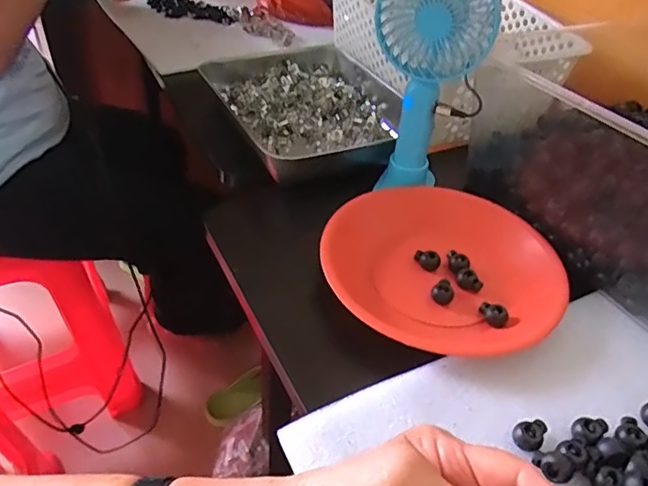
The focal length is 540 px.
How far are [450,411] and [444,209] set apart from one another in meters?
0.187

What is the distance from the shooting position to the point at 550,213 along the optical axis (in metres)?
0.469

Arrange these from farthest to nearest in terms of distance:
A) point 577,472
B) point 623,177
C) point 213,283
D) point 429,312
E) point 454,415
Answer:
point 213,283, point 623,177, point 429,312, point 454,415, point 577,472

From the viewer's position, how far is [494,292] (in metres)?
0.441

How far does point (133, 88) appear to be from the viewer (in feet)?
3.550

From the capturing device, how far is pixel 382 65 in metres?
0.656

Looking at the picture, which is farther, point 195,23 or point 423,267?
point 195,23

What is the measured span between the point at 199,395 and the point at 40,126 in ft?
2.158

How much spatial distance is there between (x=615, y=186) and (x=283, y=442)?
1.176ft

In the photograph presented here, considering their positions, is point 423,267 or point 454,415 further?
point 423,267

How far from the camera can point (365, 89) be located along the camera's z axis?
2.192 ft

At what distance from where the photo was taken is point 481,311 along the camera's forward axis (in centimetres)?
41.8

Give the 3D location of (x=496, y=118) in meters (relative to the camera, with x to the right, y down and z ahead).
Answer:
(0.203, -0.146, 0.631)

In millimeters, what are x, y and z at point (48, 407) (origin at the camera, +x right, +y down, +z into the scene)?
(-518, 310, 1006)

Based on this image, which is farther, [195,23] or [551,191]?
[195,23]

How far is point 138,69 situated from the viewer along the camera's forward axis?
1055mm

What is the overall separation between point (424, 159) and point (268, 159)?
0.502 feet

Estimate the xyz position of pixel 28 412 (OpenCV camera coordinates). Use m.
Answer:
(-0.548, 0.314, 0.993)

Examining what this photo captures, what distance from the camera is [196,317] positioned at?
119.8cm

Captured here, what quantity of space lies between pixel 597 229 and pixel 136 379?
995mm

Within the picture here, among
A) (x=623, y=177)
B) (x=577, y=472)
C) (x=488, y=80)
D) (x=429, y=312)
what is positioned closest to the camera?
(x=577, y=472)

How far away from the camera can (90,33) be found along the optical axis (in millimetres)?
954

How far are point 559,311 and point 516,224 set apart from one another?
7.8 centimetres
